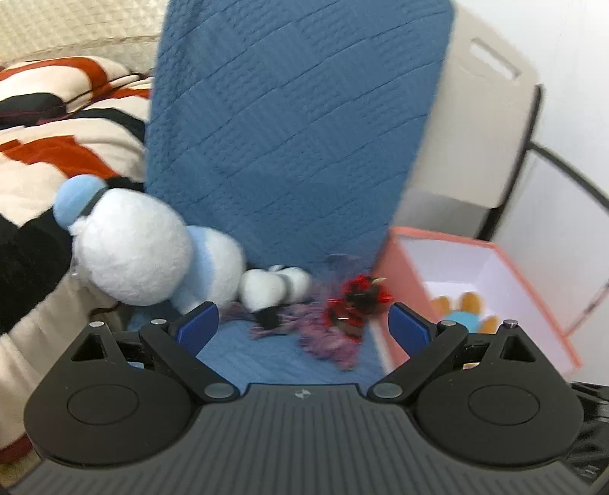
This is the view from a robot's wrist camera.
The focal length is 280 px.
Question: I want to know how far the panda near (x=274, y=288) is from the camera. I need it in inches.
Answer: 14.7

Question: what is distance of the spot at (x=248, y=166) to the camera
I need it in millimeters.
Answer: 331

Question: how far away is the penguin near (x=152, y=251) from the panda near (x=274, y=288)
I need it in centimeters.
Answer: 17.2

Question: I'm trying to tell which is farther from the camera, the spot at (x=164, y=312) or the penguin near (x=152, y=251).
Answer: spot at (x=164, y=312)

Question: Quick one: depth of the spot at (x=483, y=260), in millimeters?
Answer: 524

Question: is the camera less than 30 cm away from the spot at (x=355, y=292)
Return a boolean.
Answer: False

